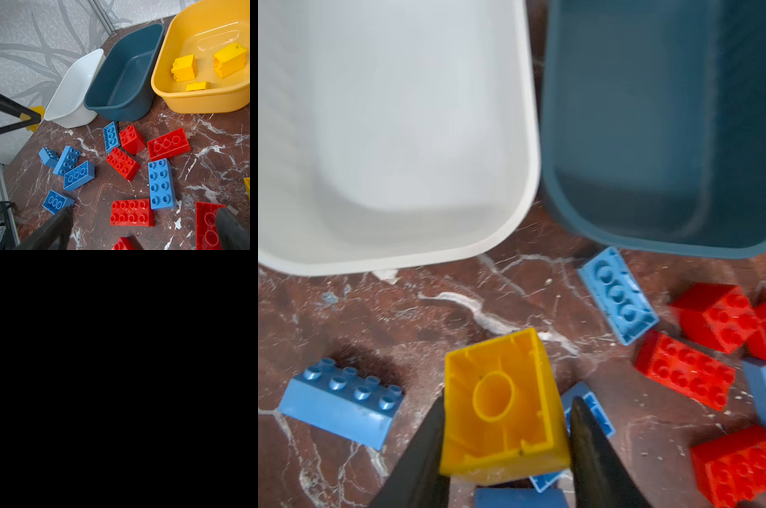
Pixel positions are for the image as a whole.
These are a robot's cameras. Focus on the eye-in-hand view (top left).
Question: Follow the gripper's pointing line: does it get within 0.05 metres of the yellow tub @ [209, 103]?
A: No B: Yes
Answer: A

Question: What's the approach-axis offset to the yellow tub @ [209, 103] from the fingertips?
A: 0.24 metres B: 0.14 metres C: 0.09 metres
Answer: B

